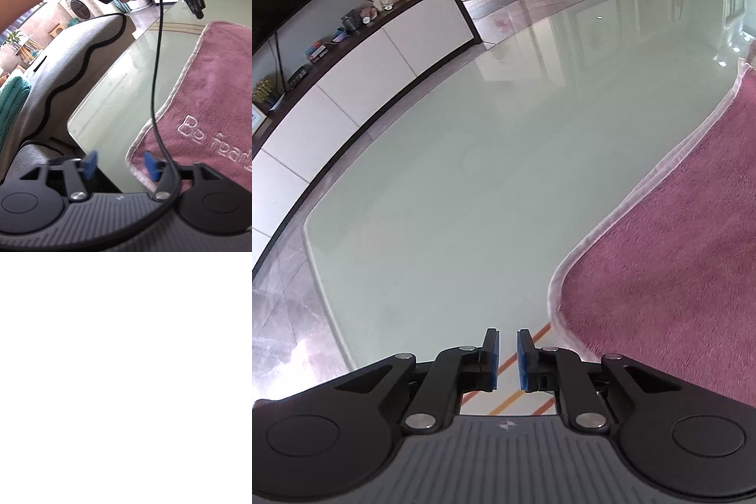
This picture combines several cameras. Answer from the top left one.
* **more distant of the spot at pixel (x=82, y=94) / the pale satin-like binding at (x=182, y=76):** The spot at pixel (x=82, y=94).
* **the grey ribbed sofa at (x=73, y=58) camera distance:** 0.55 m.
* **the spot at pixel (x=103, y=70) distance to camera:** 0.70 m.
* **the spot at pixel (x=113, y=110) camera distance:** 0.22 m.
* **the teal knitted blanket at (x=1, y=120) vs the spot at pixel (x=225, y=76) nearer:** The spot at pixel (x=225, y=76).
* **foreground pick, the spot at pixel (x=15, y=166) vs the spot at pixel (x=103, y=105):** The spot at pixel (x=103, y=105).
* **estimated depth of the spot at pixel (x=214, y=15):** 0.20 m.
